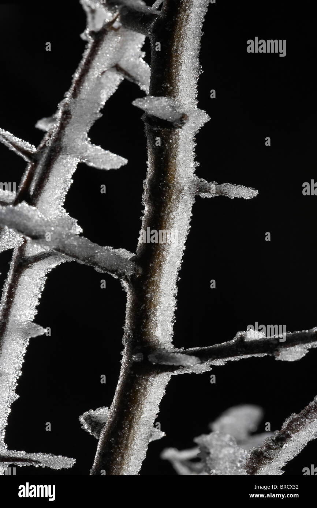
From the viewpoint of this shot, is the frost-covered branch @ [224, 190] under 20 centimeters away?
Yes.
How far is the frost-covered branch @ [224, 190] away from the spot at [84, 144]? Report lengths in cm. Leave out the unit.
2.9
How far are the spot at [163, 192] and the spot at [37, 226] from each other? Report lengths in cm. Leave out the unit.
2.6
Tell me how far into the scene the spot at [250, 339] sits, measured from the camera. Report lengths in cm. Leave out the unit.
11.0
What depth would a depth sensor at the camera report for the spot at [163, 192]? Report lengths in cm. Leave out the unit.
12.1
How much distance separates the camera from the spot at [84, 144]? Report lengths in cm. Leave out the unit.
11.4
